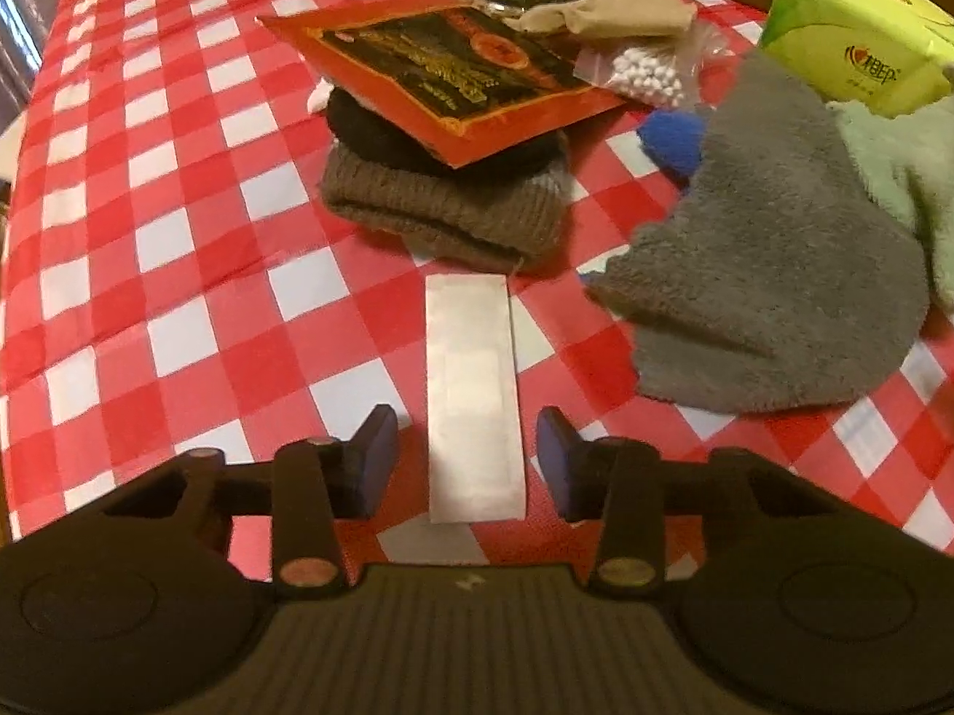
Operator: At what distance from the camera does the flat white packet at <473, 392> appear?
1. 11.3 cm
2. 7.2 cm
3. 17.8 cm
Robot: 3. 17.8 cm
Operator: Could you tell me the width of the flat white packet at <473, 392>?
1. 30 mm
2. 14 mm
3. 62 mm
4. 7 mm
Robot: 1. 30 mm
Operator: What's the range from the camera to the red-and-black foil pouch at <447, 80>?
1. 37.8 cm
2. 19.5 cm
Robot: 2. 19.5 cm
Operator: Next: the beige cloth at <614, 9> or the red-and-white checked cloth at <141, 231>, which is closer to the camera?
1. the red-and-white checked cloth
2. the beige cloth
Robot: 1. the red-and-white checked cloth
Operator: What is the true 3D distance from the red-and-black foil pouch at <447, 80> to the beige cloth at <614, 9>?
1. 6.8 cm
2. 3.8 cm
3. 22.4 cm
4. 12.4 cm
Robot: 4. 12.4 cm
